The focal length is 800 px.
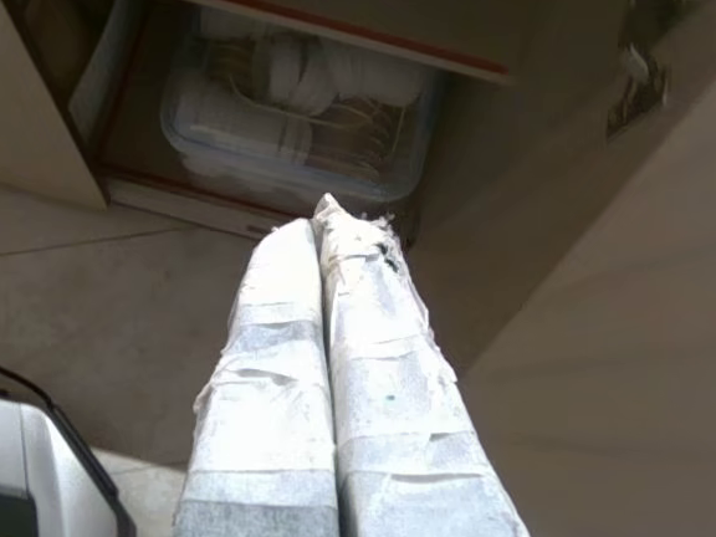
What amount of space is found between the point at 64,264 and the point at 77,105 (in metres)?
0.285

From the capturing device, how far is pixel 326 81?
3.096ft

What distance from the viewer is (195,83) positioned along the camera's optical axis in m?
0.920

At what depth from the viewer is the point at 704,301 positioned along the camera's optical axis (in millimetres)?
381

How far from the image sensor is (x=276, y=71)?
3.051 ft

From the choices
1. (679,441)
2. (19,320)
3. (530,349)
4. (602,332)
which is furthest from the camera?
(19,320)

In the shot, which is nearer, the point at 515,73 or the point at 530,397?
the point at 530,397

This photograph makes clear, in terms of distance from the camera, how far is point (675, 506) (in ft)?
1.211

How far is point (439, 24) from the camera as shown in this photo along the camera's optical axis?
752 mm

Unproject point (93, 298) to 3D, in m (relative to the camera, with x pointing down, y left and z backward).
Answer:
(0.044, 0.382, -1.127)

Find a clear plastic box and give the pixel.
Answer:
(295, 127)

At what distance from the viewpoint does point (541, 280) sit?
56.3cm

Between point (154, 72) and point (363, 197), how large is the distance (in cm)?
36.9

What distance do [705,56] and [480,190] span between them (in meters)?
0.328

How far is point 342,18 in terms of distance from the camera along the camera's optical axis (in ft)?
2.409

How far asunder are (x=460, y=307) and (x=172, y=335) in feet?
1.826

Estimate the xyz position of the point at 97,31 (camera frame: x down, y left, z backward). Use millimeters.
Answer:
(-280, 307, -923)

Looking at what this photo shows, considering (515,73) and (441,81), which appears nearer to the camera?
(515,73)
